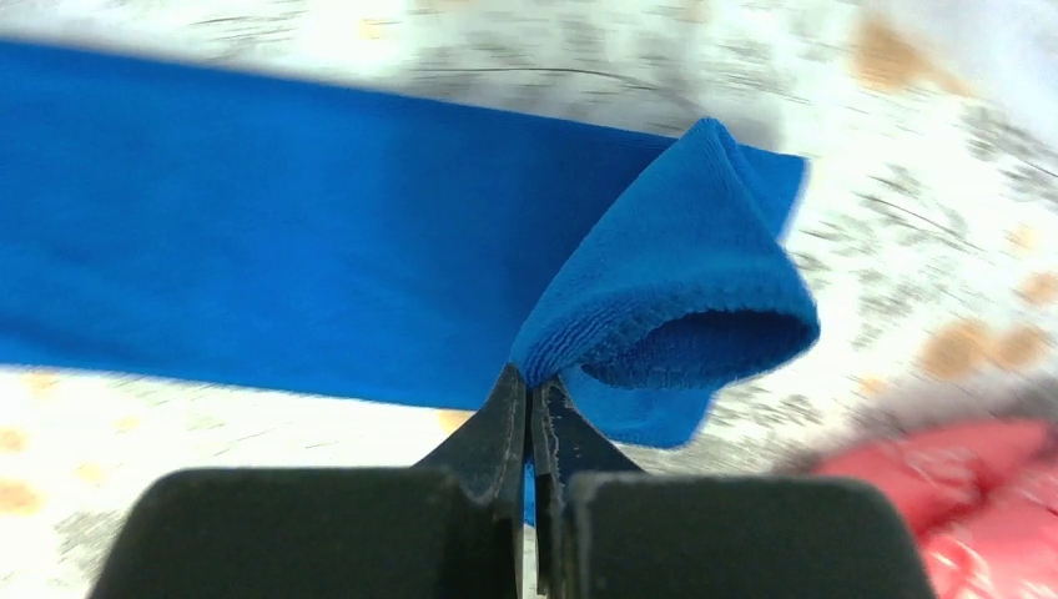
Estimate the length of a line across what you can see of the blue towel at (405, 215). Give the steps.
Actual span ≈ 15.0 cm
Edge pixels: (385, 400), (419, 99)
Span in the image = sqrt((419 - 385)^2 + (400 - 99)^2) = 303 px
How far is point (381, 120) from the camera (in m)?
0.229
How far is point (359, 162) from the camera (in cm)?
23.5
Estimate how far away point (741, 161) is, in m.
0.240
